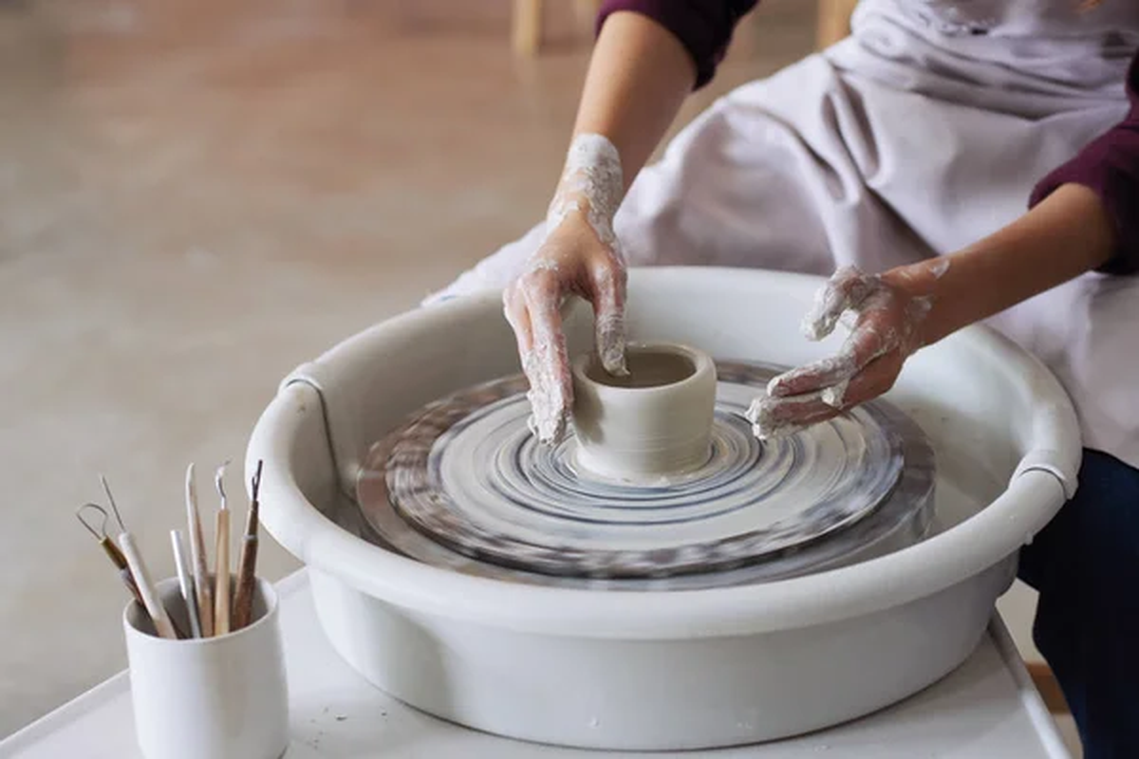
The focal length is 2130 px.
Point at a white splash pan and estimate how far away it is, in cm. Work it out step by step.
Pixel: (663, 632)
Edge pixels: (281, 541), (1062, 501)
Size in the image = √((1062 − 281)² + (541 − 501)²) = 782 px
True size ≈ 44.1 cm
Depth = focal length × true size ÷ size in the image = 2130 × 44.1 ÷ 782 = 120.1 cm
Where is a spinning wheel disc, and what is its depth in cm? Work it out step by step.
Pixel: (621, 522)
Edge pixels: (359, 494), (929, 482)
Size in the image = √((929 − 359)² + (494 − 482)²) = 570 px
True size ≈ 35.5 cm
Depth = focal length × true size ÷ size in the image = 2130 × 35.5 ÷ 570 = 132.7 cm
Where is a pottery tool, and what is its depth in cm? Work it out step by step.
Pixel: (198, 558)
Edge pixels: (188, 467), (207, 636)
Size in the image = √((207 − 188)² + (636 − 467)²) = 170 px
True size ≈ 9.5 cm
Depth = focal length × true size ÷ size in the image = 2130 × 9.5 ÷ 170 = 119.0 cm
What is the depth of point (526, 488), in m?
1.344
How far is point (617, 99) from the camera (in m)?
1.617
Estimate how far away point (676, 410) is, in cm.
131.1
